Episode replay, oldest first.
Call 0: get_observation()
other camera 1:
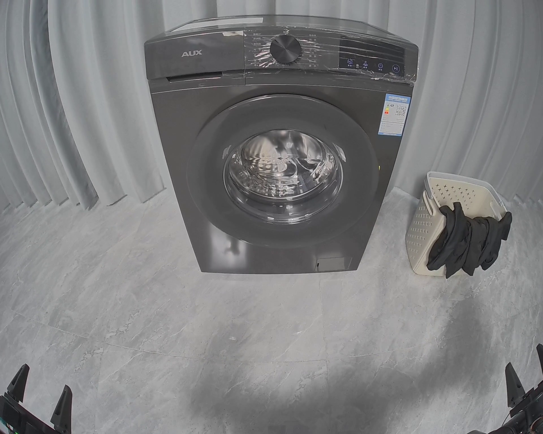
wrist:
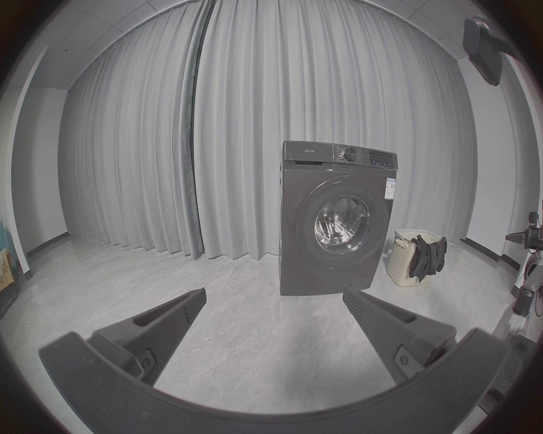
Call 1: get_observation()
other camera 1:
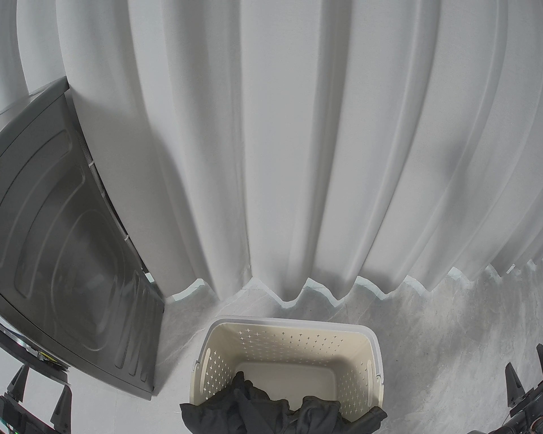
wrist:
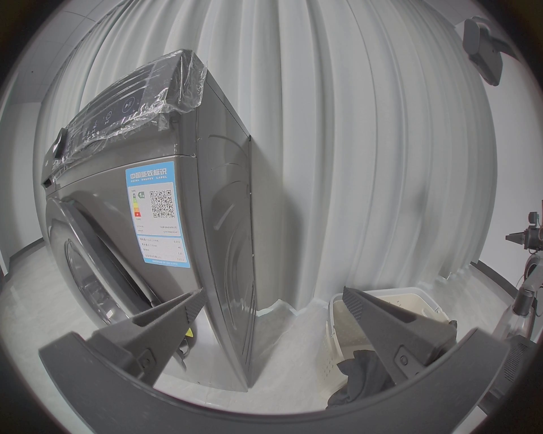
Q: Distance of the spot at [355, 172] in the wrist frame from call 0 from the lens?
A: It's about 23.6 inches away.
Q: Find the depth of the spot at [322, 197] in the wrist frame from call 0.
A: That's 24.1 inches.
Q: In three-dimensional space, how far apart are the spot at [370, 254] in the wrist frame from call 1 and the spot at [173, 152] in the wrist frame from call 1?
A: Roughly 32.3 inches in a straight line.
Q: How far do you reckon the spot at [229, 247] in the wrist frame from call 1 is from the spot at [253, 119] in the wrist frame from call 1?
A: About 17.2 inches, straight-line.
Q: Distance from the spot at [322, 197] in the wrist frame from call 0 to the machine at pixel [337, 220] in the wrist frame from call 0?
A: That's roughly 9.5 inches.
